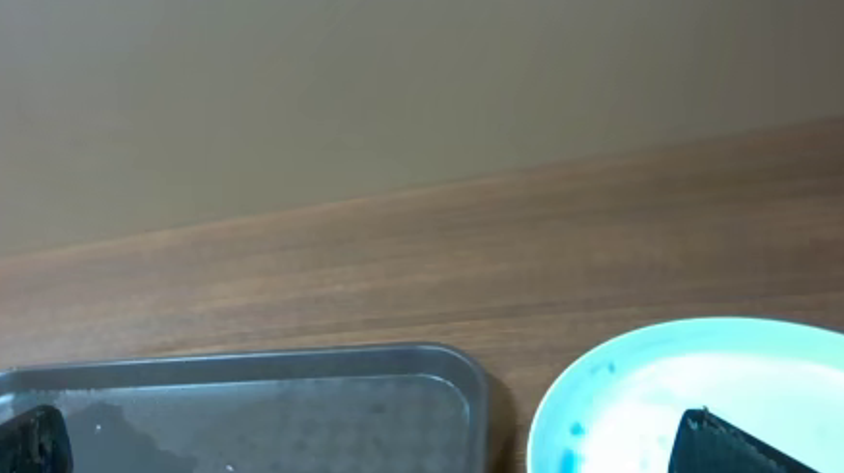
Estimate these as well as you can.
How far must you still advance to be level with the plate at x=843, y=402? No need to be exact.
approx. 6 inches
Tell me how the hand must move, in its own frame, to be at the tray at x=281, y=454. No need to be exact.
left: 2 inches; down: 8 inches; forward: 7 inches
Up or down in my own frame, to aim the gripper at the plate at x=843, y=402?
down
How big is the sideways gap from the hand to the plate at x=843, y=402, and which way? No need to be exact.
right: 8 inches
